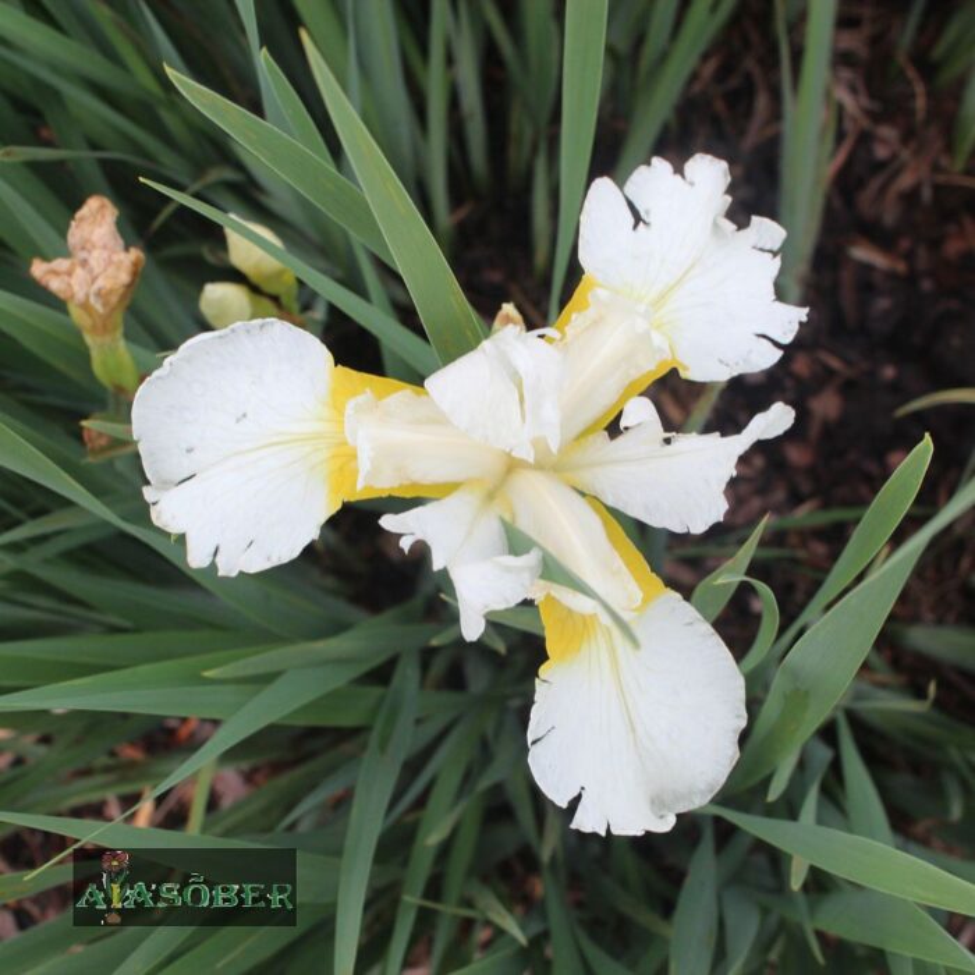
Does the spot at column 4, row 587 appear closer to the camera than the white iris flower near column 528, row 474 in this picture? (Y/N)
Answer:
N
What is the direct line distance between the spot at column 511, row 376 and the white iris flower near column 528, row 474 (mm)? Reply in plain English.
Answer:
The white iris flower near column 528, row 474 lies at a distance from the spot at column 511, row 376 of about 20 mm.
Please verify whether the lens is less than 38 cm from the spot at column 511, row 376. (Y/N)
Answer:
Y
